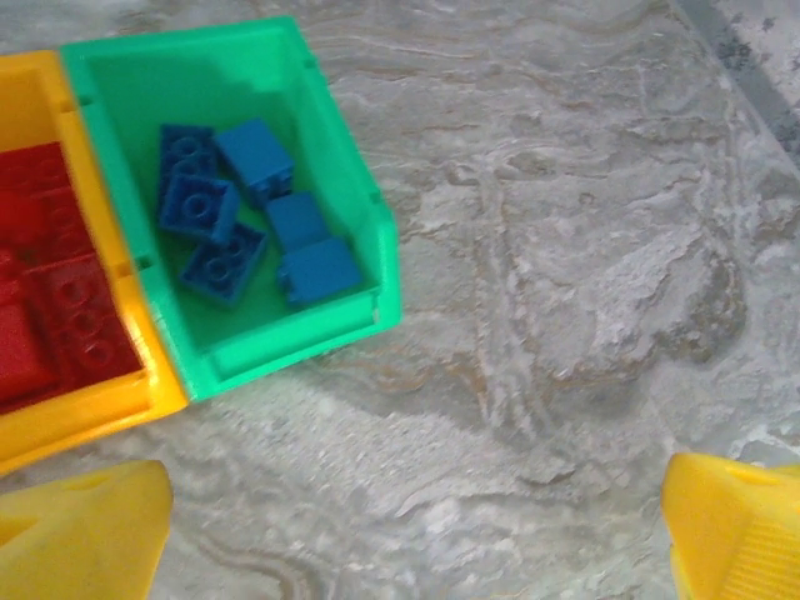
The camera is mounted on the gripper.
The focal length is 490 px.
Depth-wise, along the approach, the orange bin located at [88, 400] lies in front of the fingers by 11 cm.
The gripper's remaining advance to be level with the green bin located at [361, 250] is 20 cm.
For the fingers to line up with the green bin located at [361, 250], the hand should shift 3 cm left.
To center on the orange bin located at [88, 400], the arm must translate left.
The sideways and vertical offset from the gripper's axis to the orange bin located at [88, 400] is 15 cm left and 6 cm down.
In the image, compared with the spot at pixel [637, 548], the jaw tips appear higher.
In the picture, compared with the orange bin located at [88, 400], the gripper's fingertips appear lower.
